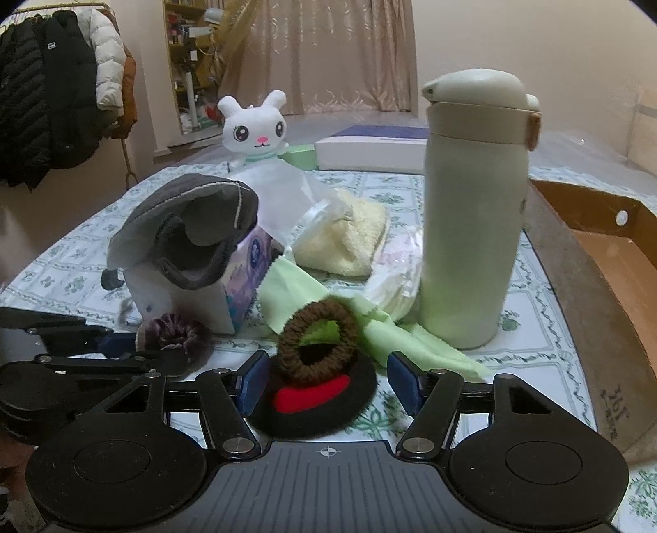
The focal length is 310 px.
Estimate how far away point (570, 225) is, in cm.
31.3
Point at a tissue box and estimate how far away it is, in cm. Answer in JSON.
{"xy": [220, 306], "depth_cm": 21.4}
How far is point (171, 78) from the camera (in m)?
1.40
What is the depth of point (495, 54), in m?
0.88
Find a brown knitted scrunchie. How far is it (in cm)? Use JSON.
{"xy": [322, 371], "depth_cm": 17.6}
